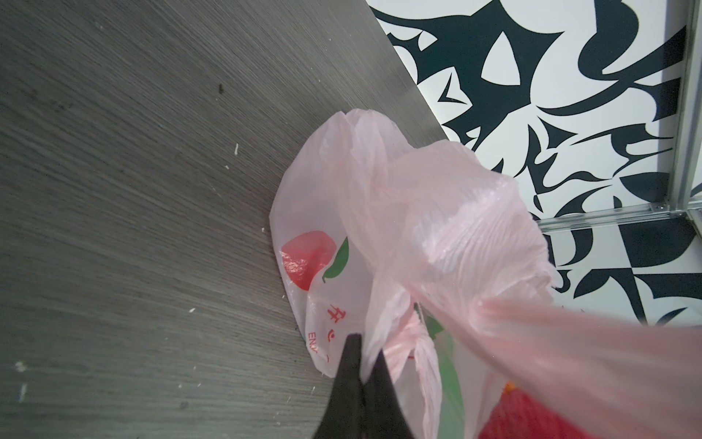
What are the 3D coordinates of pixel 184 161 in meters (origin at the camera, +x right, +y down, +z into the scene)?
(-0.128, -0.033, 0.178)

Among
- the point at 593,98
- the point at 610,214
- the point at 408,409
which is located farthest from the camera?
the point at 610,214

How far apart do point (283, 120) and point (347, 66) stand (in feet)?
0.517

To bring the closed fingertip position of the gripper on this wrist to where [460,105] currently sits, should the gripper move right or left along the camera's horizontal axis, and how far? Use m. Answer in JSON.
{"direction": "right", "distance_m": 0.241}

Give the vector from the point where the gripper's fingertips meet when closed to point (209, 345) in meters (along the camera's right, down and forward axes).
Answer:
(-0.103, 0.037, 0.076)

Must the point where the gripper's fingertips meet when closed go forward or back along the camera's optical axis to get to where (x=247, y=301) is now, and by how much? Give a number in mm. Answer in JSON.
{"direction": "forward", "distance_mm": 100}

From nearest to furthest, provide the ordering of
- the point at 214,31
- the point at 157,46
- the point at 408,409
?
the point at 408,409 < the point at 157,46 < the point at 214,31

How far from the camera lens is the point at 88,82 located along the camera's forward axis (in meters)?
0.148

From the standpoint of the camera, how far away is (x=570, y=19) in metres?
0.421

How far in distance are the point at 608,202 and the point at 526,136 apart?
0.381 m

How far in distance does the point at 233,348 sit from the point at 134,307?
0.068 metres

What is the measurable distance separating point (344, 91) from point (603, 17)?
0.462 metres

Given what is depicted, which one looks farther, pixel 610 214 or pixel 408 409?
pixel 610 214

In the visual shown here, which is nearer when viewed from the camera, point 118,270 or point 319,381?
point 118,270

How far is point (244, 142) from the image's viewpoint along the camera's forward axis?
0.215 metres

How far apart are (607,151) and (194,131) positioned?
0.856 metres

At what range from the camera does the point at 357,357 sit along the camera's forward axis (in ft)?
0.260

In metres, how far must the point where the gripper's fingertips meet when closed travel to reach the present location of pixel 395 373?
0.020

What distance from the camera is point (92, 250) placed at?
5.41 inches

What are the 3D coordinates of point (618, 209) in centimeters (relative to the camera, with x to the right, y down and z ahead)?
(78.5, 0.0, 74.4)

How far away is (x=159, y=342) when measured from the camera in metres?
0.151

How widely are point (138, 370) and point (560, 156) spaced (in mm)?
860

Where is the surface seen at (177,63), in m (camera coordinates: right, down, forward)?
(-0.139, -0.104, 0.186)

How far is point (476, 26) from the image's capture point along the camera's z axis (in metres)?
0.454

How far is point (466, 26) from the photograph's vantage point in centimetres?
45.7

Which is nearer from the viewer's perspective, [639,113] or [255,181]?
[255,181]

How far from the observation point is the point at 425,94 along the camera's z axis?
57.5 cm
